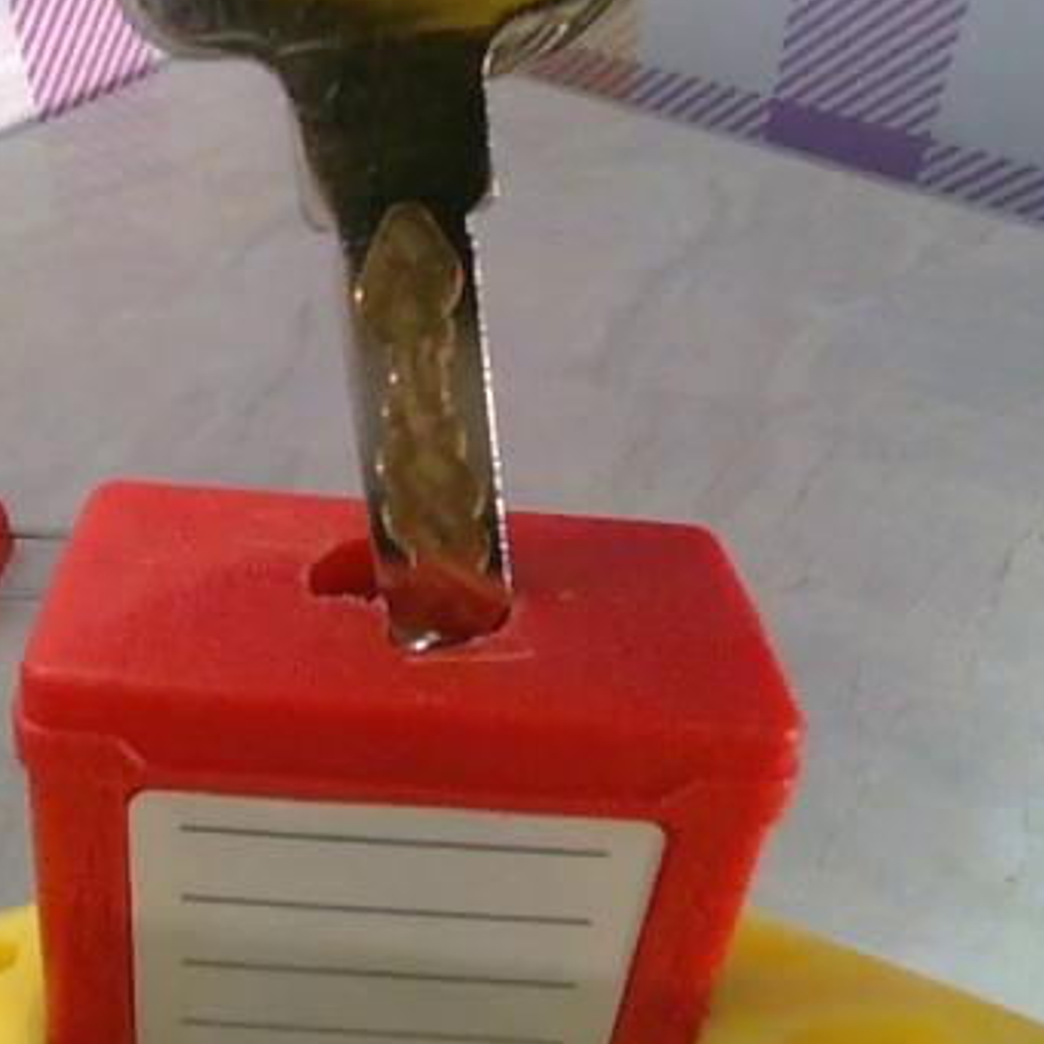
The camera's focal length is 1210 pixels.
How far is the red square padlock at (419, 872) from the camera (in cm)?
6.5
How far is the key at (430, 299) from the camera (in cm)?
6.0
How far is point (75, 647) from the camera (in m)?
0.062
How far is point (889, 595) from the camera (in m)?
0.366
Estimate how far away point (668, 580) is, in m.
0.070
